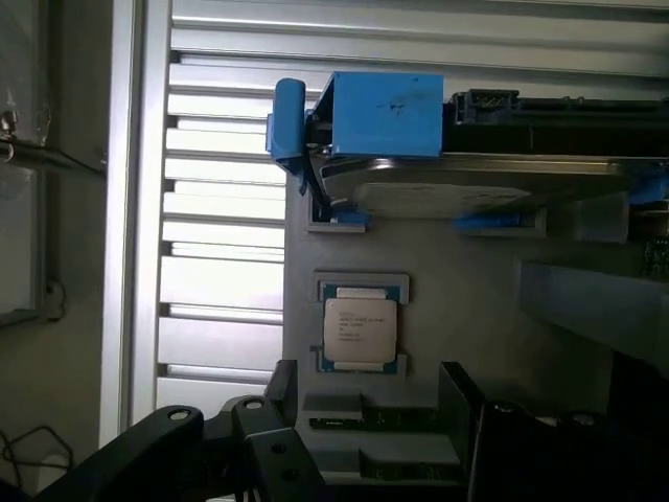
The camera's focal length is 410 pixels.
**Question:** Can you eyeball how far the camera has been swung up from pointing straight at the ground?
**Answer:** 3 deg.

